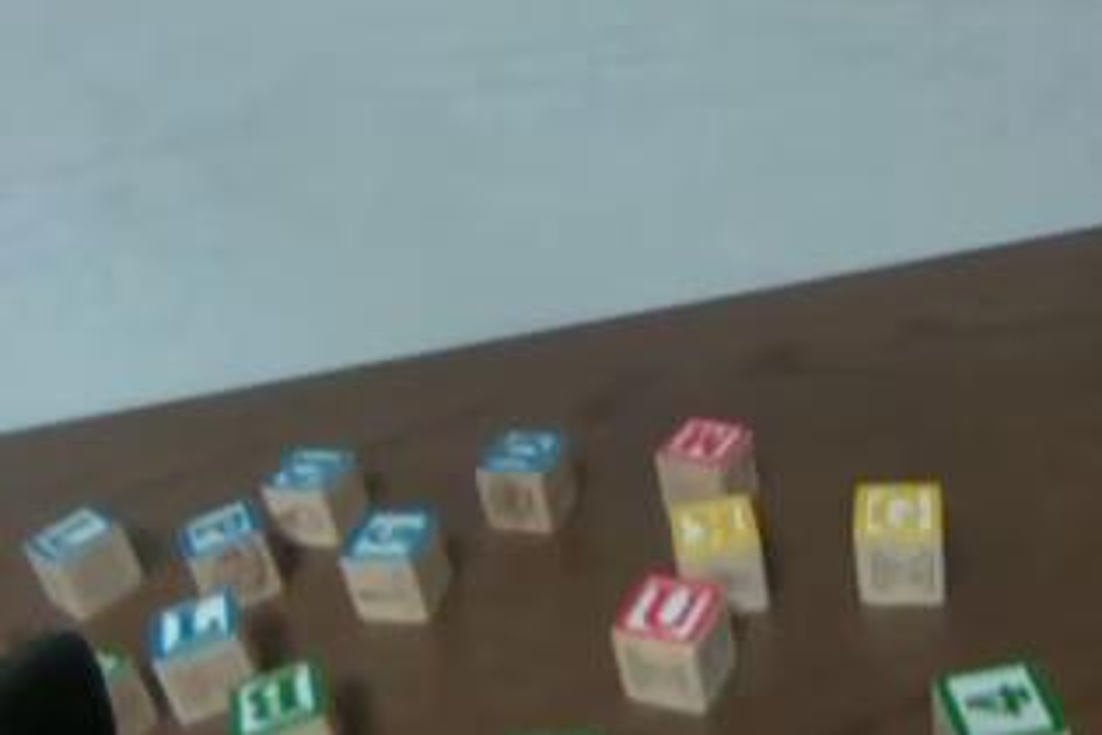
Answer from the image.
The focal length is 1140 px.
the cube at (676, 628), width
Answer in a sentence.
Edge to edge, the cube at (676, 628) spans 1.6 in.
